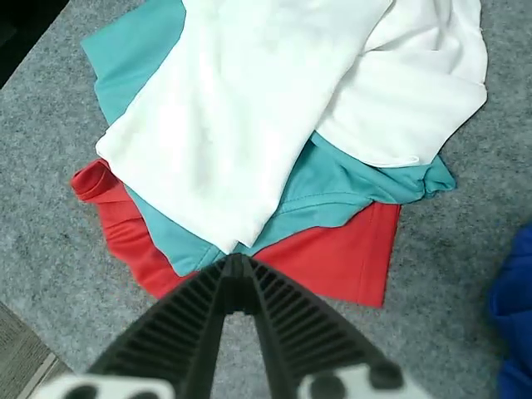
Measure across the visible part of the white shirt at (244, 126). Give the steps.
Real size ≈ 25.2 cm
Endpoints: (110, 126), (457, 126)
Size in the image = 457 - 110 = 347 px
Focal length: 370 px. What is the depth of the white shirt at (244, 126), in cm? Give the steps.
Depth = focal length * real size / size in the image = 370 * 25.2 / 347 = 26.9 cm
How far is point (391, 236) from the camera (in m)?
0.277
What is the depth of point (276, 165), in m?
0.275
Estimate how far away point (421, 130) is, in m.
0.268
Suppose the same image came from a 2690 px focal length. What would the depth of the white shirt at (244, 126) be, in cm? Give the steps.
Depth = focal length * real size / size in the image = 2690 * 25.2 / 347 = 195.4 cm
